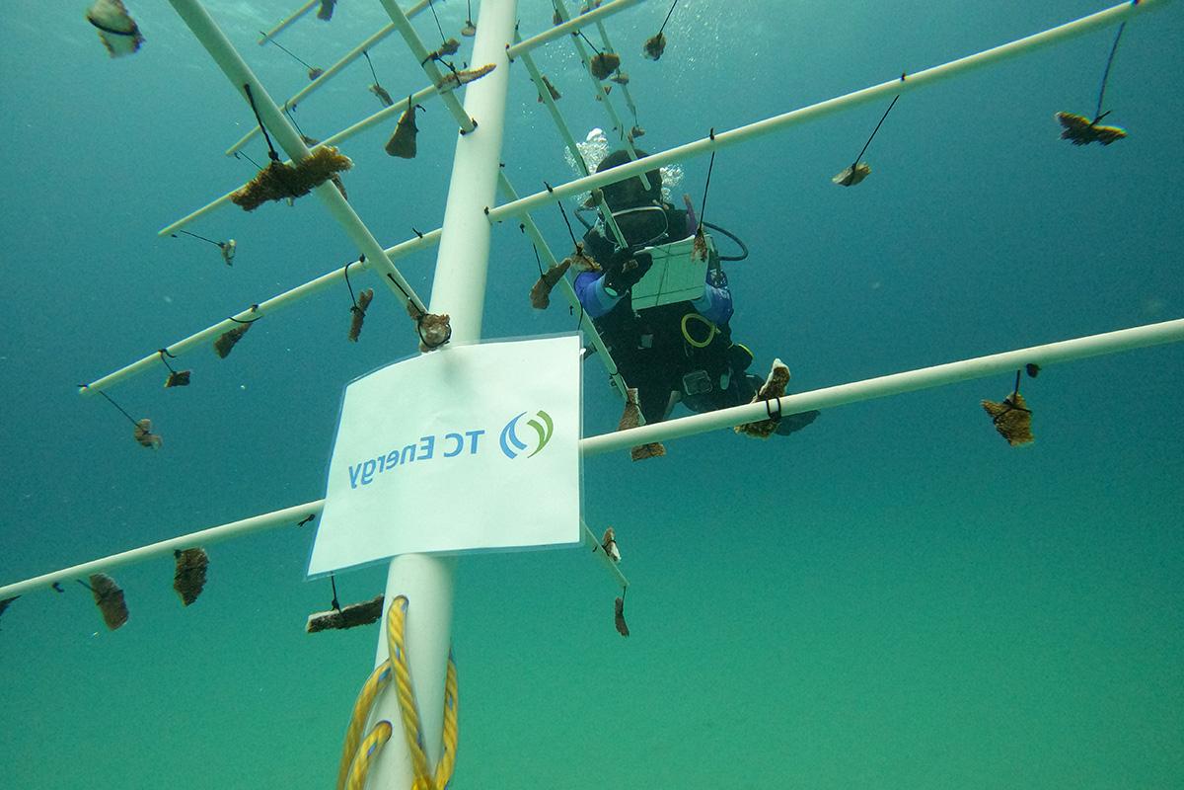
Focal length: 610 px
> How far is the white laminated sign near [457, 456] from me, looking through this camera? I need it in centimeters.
58.9
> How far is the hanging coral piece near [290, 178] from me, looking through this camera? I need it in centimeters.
54.4
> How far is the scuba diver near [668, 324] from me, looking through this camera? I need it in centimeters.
190.9
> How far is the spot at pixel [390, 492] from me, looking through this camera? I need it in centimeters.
59.6
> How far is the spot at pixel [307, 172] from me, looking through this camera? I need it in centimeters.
54.0
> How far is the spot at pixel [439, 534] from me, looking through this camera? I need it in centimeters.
56.2
